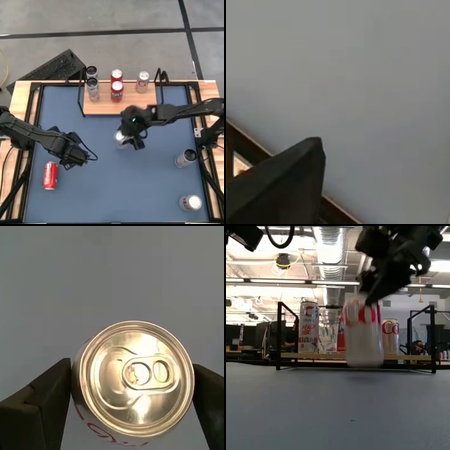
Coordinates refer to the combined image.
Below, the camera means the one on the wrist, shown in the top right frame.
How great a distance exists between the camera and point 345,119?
260 mm

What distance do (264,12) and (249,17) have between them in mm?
13

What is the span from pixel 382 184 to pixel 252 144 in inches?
4.00

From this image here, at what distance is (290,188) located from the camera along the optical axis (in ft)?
0.286

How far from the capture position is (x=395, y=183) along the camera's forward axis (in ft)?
0.858

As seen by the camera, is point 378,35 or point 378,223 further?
point 378,223

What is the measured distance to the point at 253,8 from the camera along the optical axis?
258 millimetres

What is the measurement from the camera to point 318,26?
9.61 inches

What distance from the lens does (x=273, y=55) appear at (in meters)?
0.265

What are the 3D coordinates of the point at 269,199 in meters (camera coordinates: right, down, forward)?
(-0.013, 0.017, 0.078)

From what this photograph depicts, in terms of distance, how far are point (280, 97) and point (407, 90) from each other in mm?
94

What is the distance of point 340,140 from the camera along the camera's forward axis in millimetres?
267

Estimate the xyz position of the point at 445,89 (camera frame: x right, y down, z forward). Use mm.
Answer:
(67, -14, 222)

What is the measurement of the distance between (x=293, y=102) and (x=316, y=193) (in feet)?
0.569

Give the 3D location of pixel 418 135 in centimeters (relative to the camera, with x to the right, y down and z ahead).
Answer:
(5.4, 1.6, 24.2)

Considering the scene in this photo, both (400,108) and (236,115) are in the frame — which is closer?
(400,108)

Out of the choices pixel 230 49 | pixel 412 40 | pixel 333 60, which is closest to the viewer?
pixel 412 40

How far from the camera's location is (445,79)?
220 mm

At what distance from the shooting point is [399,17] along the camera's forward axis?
219 mm

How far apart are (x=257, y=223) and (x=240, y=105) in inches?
8.88

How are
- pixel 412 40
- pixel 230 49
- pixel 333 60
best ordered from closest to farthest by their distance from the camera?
pixel 412 40 → pixel 333 60 → pixel 230 49

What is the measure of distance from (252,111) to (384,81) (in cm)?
10.6

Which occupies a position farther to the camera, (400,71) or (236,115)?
(236,115)
